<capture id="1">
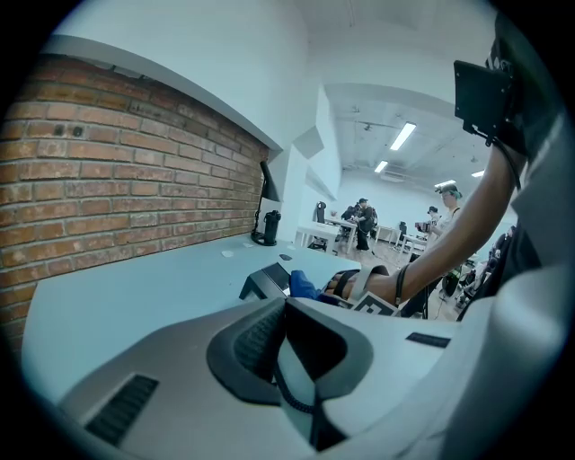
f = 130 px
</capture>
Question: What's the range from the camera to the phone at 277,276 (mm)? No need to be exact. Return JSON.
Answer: {"estimate_mm": 361}

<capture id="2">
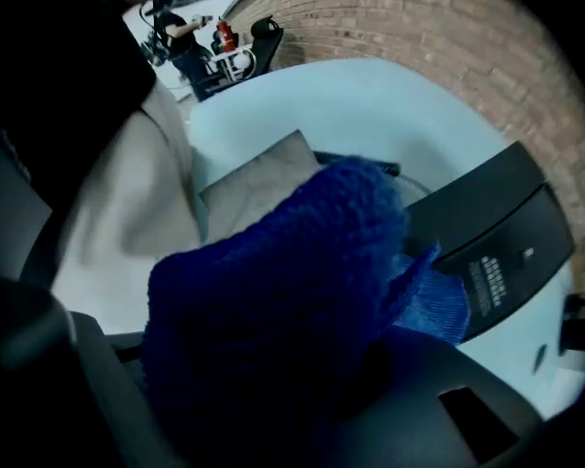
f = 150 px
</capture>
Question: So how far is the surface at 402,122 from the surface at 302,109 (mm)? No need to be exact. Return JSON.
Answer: {"estimate_mm": 165}

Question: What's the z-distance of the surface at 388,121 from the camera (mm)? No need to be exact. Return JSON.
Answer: {"estimate_mm": 166}

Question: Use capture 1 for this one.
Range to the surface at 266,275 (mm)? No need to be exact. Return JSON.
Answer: {"estimate_mm": 344}

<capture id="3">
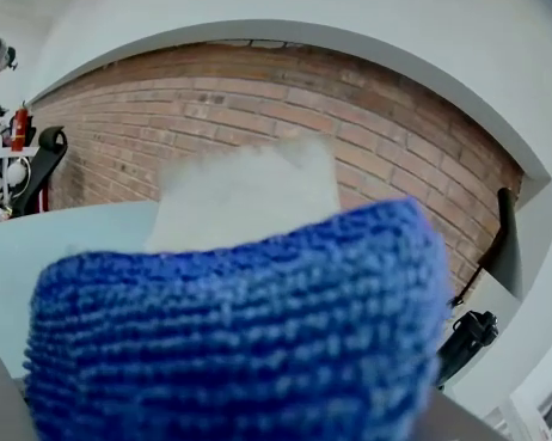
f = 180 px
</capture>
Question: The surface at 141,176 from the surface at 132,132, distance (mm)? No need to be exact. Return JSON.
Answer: {"estimate_mm": 243}

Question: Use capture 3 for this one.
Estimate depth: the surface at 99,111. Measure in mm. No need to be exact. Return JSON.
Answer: {"estimate_mm": 727}

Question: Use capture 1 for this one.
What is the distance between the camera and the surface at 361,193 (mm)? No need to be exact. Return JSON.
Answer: {"estimate_mm": 5467}

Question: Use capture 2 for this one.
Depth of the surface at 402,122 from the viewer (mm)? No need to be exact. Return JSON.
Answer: {"estimate_mm": 160}

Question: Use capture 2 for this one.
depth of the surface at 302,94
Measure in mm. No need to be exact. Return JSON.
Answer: {"estimate_mm": 204}

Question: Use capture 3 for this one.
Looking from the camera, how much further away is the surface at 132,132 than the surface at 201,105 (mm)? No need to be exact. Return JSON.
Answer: {"estimate_mm": 90}

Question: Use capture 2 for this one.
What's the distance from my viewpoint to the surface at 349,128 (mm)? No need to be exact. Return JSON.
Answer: {"estimate_mm": 178}

